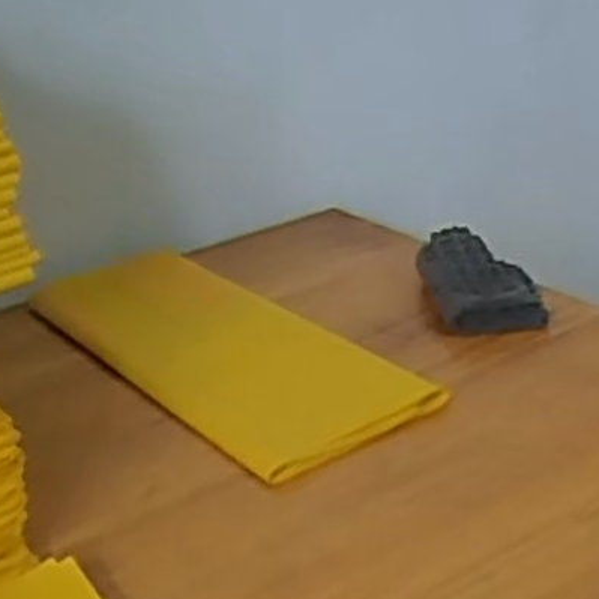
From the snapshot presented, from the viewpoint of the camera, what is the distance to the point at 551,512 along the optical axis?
0.515 metres

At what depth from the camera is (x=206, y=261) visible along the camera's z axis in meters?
0.814

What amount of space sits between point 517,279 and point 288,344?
0.524 ft

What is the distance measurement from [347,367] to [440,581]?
7.46 inches

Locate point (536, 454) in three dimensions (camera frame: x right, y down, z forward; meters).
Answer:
(0.120, 0.079, 0.559)

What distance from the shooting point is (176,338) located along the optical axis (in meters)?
0.686

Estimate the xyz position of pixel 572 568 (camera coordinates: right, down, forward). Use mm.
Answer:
(119, 118, 479)

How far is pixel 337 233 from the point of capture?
0.873m

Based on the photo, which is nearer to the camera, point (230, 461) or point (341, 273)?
point (230, 461)

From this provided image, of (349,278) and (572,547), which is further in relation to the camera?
(349,278)

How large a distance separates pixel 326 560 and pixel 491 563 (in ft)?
0.242

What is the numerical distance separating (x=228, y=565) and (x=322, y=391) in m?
0.140

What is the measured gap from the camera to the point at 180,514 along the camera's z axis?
54.4 cm

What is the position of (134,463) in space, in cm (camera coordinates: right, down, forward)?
(-9.0, 8.9, 59.2)

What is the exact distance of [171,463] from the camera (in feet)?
1.922

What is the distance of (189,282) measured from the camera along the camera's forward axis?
76.8cm

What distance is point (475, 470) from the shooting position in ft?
1.789

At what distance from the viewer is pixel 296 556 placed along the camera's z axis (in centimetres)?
49.9

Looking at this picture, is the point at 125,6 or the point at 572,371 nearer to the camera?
the point at 572,371

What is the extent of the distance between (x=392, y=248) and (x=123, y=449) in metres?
0.299

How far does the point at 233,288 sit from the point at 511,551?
0.330m

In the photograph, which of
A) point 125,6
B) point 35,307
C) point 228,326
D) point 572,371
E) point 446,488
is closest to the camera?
point 446,488

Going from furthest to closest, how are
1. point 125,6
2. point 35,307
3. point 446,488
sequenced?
point 125,6 → point 35,307 → point 446,488
